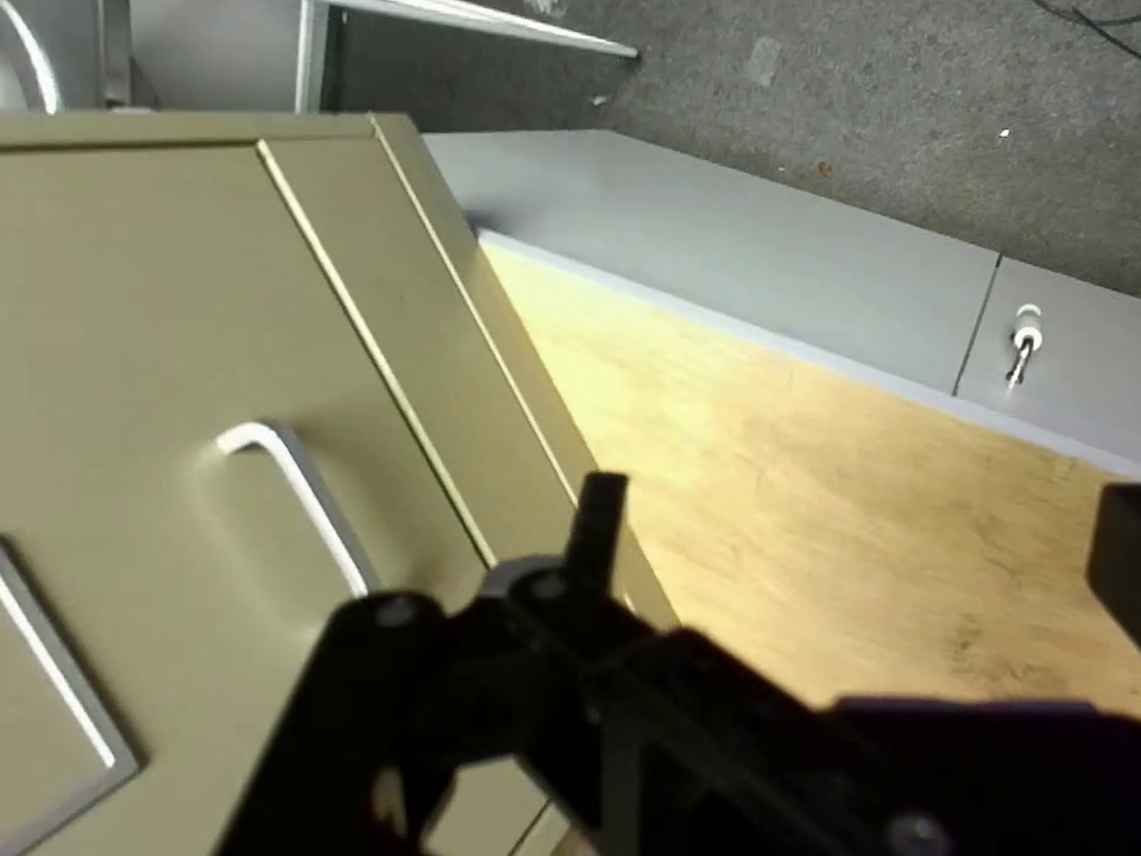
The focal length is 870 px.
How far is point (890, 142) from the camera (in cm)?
126.7
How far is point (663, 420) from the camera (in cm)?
52.9
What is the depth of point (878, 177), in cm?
128.7
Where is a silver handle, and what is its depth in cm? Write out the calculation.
Location: (263, 435)
Edge pixels: (241, 423), (371, 565)
Apparent span = sqrt((371 - 241)^2 + (565 - 423)^2) = 193 px
Real span: about 7.6 cm
Distance from the camera = focal length * real span / apparent span = 870 * 7.6 / 193 = 34.3 cm
